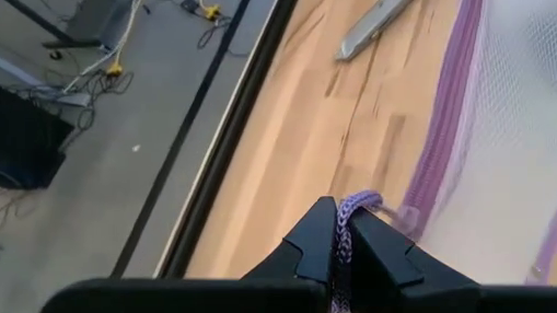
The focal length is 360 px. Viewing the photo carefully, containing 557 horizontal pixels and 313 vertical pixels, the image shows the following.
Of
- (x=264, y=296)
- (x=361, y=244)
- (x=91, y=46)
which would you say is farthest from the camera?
(x=91, y=46)

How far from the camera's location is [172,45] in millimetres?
2234

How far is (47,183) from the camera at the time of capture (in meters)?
2.181

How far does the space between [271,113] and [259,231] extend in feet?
0.514

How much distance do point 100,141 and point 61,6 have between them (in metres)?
1.388

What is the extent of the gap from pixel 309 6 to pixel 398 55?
0.571 feet

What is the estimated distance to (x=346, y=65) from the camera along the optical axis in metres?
0.448

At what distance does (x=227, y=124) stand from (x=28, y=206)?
2.210 metres

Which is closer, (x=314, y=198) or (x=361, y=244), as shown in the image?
(x=361, y=244)

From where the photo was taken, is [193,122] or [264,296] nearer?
[264,296]

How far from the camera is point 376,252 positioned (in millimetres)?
69

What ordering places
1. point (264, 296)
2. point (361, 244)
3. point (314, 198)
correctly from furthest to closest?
point (314, 198)
point (361, 244)
point (264, 296)

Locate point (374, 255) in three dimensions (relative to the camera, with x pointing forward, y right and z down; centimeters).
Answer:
(6.8, 1.9, 1.9)

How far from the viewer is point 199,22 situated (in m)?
2.217

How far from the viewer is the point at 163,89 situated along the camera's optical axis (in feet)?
6.875

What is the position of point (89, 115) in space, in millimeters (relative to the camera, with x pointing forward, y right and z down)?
(2282, -1177, -256)

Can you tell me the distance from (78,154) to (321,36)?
2092mm

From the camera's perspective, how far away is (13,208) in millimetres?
2203

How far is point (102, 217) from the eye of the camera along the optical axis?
1.867 metres

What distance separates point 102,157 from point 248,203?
1.895 m

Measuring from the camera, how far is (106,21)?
2469mm

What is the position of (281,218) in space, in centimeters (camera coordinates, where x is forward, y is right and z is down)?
(40.0, 0.4, 7.0)

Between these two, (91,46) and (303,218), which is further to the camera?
(91,46)
